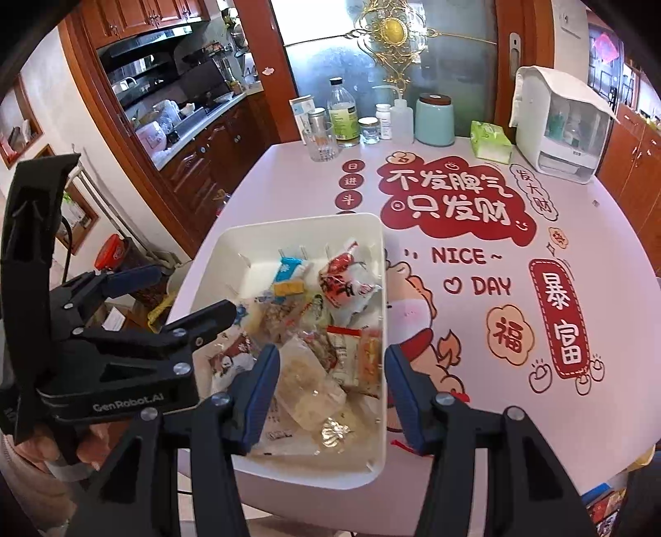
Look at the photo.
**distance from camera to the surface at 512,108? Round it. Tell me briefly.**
In camera coordinates, the surface at 512,108 has a depth of 44 cm.

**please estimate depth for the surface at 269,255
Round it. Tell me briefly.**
The surface at 269,255 sits 40 cm from the camera.

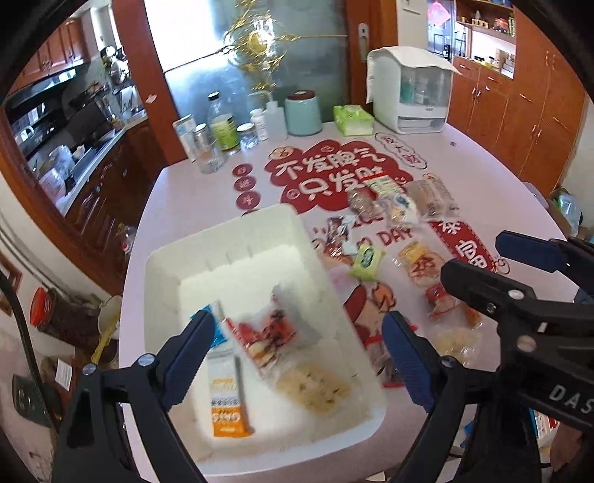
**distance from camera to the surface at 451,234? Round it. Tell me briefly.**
In camera coordinates, the surface at 451,234 has a depth of 36 cm.

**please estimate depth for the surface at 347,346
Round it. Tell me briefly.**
The surface at 347,346 sits 24 cm from the camera.

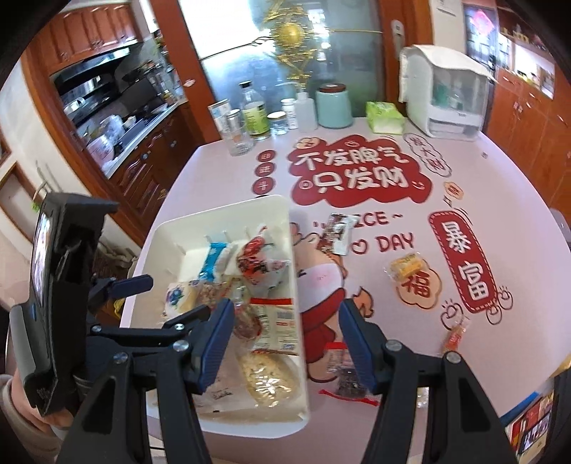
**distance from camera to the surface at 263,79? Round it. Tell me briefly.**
In camera coordinates, the surface at 263,79 has a depth of 55 cm.

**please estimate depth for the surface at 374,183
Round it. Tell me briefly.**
The surface at 374,183 sits 42 cm from the camera.

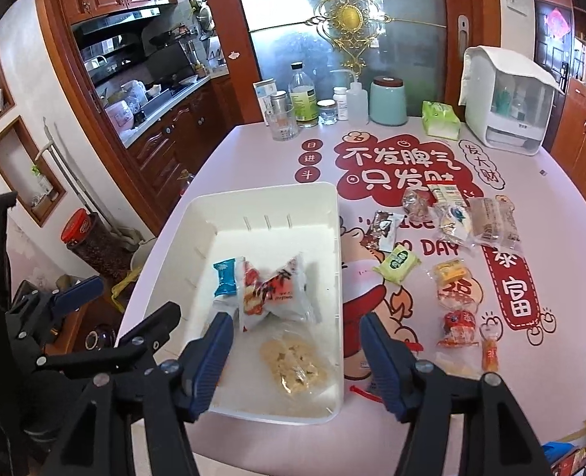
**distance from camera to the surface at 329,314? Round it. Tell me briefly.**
In camera coordinates, the surface at 329,314 has a depth of 31 cm.

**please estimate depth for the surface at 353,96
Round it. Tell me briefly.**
The surface at 353,96 sits 59 cm from the camera.

